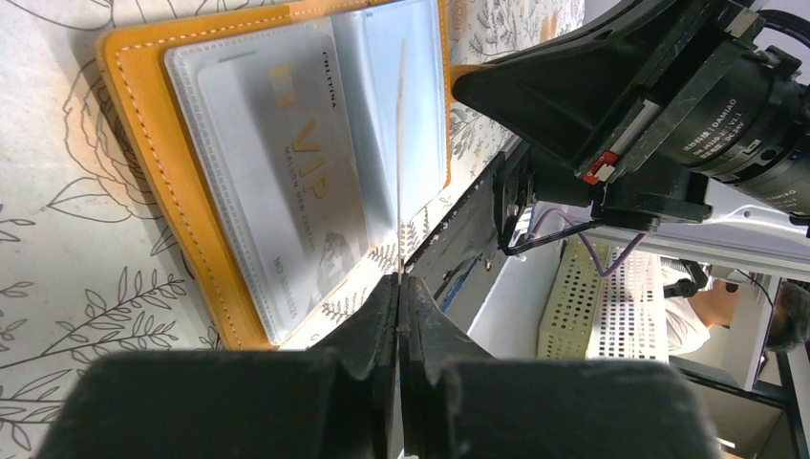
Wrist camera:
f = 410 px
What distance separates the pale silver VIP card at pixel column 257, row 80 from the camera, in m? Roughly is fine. 0.11 m.
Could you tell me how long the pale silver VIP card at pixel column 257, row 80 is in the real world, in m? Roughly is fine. Around 0.09 m long.
